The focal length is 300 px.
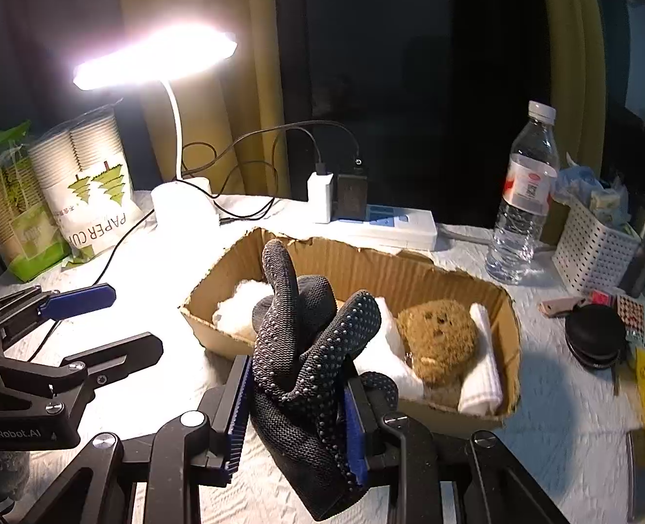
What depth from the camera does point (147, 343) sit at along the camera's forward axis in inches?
4.95

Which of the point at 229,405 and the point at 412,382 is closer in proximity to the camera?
the point at 229,405

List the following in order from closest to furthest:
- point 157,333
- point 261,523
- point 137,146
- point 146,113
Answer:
point 261,523 → point 157,333 → point 146,113 → point 137,146

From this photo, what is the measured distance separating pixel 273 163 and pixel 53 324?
49.6 cm

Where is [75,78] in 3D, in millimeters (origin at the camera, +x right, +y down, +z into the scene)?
(-210, -171, 161)

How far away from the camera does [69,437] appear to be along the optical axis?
0.067m

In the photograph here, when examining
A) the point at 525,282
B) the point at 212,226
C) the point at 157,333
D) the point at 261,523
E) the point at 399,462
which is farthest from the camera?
the point at 212,226

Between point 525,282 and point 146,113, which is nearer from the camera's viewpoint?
point 525,282

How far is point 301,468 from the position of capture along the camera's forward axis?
0.280ft

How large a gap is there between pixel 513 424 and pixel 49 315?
0.373 meters

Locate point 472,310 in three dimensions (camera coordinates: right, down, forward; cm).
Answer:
(12.6, 3.8, 22.8)

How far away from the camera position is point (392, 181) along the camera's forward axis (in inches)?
31.64

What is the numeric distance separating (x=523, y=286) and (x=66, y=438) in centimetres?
44.8

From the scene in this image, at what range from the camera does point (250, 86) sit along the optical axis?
1.593ft

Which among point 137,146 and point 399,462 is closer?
point 399,462

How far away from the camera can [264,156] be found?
0.586 metres

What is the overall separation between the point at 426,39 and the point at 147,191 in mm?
737

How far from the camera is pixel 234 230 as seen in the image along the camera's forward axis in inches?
17.01

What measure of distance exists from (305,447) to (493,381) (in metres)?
0.138

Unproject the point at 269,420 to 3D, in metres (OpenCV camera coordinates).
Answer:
(-0.018, 0.055, 0.095)

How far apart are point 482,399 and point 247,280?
24.5 cm

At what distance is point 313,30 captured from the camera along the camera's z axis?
0.576 m

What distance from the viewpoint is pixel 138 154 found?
1.774ft
